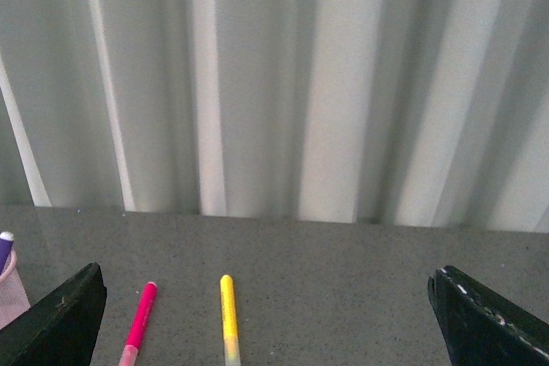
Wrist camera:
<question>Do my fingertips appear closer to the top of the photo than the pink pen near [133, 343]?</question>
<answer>Yes.</answer>
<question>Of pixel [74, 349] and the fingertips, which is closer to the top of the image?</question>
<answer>The fingertips.</answer>
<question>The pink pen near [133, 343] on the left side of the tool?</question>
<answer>Yes.</answer>
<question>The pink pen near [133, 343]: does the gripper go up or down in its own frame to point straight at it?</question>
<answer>Down.</answer>
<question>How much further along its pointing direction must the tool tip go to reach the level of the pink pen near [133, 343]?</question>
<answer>Around 8.1 inches.</answer>
